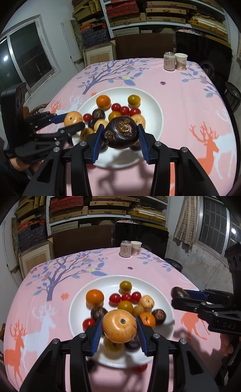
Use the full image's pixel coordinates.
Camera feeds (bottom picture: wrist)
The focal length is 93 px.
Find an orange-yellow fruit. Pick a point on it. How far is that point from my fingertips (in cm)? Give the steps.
Where the fingertips would meet: at (118, 319), depth ~ 13.1 cm
Orange-yellow fruit: at (119, 328), depth ~ 9.6 cm
Forward = object depth - fingertip depth = 9.6 - 13.1 = -3.5 cm
Right of the fingertips ~ 0.1 cm
Down from the fingertips ~ 0.1 cm
Straight-line distance = sqrt(forward**2 + right**2 + down**2) = sqrt((-3.5)**2 + 0.1**2 + 0.1**2) = 3.5 cm
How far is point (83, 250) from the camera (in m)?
1.13
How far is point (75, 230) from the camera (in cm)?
90.3
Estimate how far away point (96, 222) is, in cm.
99.7
